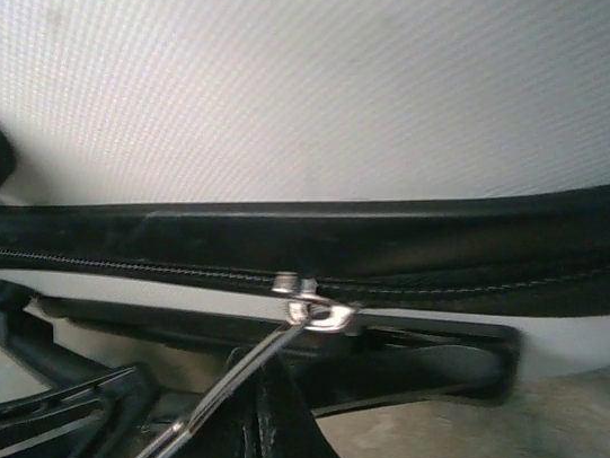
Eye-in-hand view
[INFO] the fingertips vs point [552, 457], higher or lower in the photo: higher
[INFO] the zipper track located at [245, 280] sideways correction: 0.1 in to the left
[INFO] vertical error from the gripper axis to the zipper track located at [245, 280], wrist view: 1.0 in up
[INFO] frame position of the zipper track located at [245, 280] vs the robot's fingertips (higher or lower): higher
